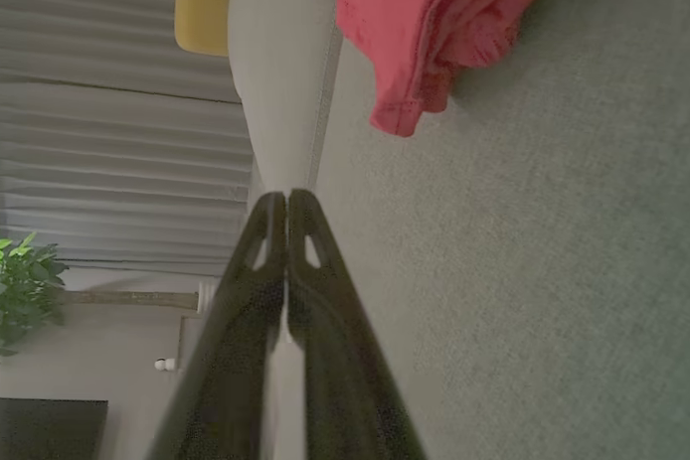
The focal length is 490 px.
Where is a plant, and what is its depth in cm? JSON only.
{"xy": [14, 283], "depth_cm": 343.6}
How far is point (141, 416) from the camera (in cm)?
292.0
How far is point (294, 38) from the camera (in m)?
0.777
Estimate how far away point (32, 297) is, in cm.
352.4
